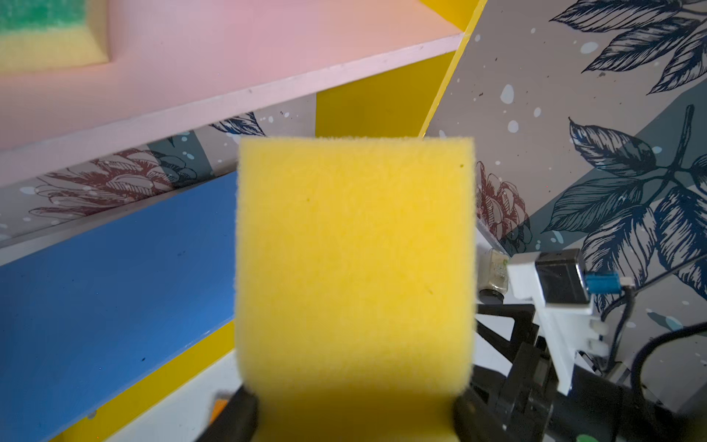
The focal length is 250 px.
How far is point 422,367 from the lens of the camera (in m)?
0.066

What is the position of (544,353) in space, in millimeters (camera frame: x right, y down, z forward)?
(156, 104, 201)

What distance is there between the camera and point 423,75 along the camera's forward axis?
0.238 metres

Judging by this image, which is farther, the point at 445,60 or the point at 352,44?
the point at 445,60

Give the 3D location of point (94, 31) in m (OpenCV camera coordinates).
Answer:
(-0.106, -0.071, 0.102)

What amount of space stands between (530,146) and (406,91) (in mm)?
388

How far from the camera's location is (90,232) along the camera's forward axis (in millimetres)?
329

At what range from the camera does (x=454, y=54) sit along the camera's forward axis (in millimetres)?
209

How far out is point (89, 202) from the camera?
494 mm

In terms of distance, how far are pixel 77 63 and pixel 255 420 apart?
0.149m

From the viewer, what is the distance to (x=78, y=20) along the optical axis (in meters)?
0.097

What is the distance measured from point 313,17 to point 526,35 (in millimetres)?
476

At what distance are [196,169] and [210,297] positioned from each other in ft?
1.186

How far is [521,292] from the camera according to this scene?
193mm

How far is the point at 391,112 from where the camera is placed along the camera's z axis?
0.292 metres

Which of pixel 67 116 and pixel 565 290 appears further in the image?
pixel 565 290

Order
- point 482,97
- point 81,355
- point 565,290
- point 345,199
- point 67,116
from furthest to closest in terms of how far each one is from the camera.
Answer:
point 482,97, point 81,355, point 565,290, point 67,116, point 345,199
